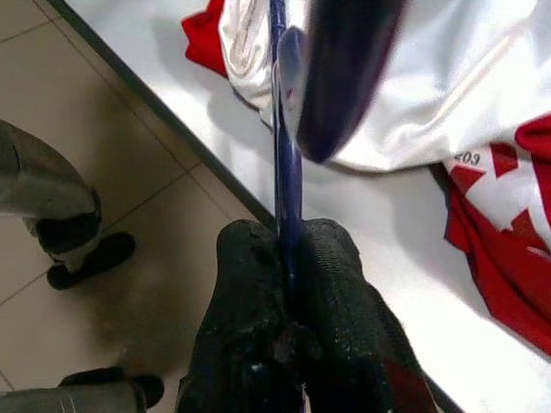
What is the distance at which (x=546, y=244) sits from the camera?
18.6 centimetres

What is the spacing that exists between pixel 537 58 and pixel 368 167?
85 millimetres

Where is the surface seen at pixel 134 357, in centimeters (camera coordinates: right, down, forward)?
(-30.4, 32.6, 82.3)

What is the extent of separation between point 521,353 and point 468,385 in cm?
3.7

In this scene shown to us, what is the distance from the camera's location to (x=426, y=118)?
18.5cm

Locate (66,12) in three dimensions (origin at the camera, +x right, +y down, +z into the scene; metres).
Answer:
(-0.111, -0.103, 0.203)

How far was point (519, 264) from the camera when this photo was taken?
0.643ft

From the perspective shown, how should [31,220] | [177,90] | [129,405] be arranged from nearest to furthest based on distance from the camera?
[177,90] < [129,405] < [31,220]

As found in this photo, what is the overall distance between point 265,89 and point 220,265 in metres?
0.14

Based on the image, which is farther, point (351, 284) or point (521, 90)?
point (521, 90)

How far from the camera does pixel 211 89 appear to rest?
20.9 cm

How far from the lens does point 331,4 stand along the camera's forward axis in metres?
0.05

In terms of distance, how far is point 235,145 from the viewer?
202 mm

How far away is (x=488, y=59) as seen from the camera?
0.580 ft

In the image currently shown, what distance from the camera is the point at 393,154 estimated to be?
19.9 cm

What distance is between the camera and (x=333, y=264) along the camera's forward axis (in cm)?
7.2

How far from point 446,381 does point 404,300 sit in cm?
4.0

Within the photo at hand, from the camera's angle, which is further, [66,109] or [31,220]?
[66,109]

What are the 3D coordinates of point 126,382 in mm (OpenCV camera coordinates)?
(-200, 237, 513)

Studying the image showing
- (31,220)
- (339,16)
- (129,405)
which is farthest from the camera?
(31,220)

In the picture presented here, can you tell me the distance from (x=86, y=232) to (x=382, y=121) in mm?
519
